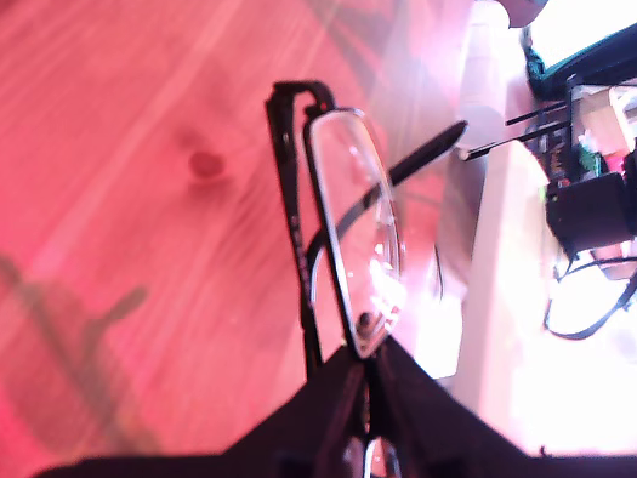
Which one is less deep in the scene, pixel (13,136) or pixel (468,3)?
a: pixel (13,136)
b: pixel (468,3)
a

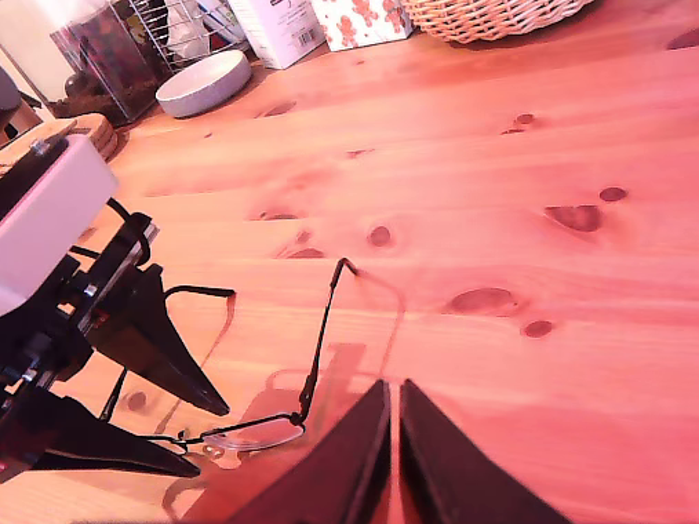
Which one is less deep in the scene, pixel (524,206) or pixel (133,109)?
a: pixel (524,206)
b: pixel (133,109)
a

